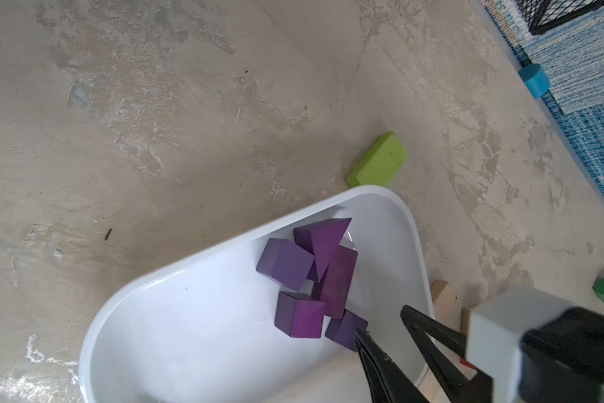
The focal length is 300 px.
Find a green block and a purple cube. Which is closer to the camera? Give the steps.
Green block: pixel (376, 169), depth ≈ 27.3 cm
Purple cube: pixel (297, 310), depth ≈ 23.6 cm
Compare the depths: 23.6 < 27.3
Closer: purple cube
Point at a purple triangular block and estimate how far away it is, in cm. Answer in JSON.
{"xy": [319, 237], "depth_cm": 23.8}
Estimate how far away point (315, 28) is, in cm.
25.4
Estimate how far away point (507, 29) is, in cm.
34.6
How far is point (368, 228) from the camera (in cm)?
26.3
